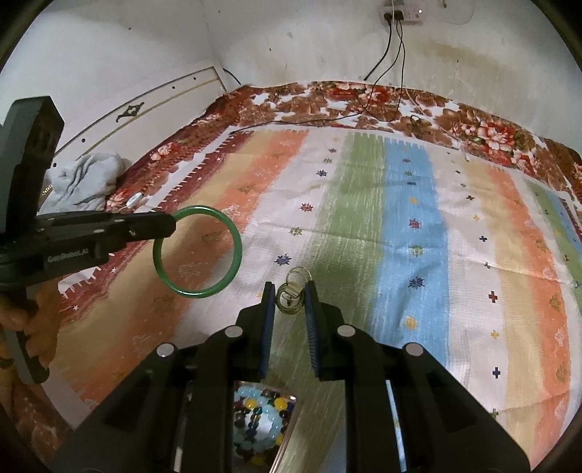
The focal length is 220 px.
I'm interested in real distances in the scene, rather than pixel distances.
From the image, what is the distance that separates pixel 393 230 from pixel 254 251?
220 mm

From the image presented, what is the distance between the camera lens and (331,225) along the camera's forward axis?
0.35 m

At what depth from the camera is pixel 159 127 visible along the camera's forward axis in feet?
2.48

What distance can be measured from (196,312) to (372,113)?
79.6 cm

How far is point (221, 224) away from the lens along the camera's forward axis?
0.38 meters

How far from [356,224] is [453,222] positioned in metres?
0.19

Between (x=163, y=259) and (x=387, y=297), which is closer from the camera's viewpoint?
(x=387, y=297)

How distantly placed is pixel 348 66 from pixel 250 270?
3.224ft

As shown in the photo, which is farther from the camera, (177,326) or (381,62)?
(381,62)

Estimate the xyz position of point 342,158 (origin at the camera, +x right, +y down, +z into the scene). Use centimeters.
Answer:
(12.0, -18.0, 49.4)

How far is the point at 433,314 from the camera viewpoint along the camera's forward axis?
0.23m

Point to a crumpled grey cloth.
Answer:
[87,178]

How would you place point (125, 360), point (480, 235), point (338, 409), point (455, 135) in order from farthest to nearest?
point (455, 135) > point (480, 235) > point (125, 360) > point (338, 409)

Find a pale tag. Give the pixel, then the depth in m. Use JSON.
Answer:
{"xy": [291, 295], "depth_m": 0.120}

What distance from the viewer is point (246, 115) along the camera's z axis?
77.9cm

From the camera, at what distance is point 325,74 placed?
2.767ft

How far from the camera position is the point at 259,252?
1.087 ft

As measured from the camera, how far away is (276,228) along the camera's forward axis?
36.3 centimetres

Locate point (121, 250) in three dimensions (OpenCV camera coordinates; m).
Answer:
(-0.345, 0.031, 0.359)
